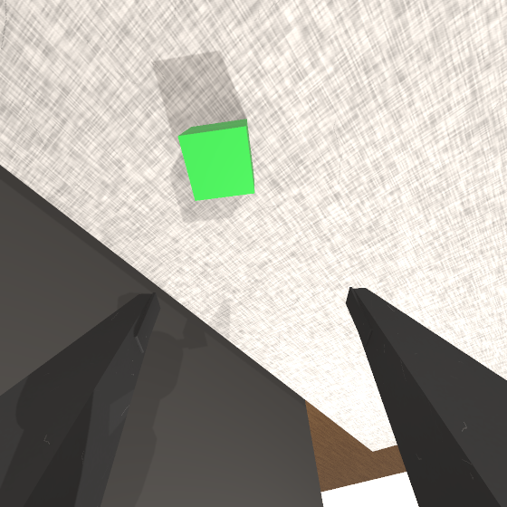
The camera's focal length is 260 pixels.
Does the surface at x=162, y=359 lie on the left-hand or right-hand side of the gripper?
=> Left
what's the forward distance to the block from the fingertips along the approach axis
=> 9.3 cm
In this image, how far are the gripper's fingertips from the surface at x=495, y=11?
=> 22.5 cm
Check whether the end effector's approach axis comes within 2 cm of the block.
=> No
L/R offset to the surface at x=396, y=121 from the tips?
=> Right: 10.7 cm
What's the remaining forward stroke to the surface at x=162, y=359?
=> 15.8 cm
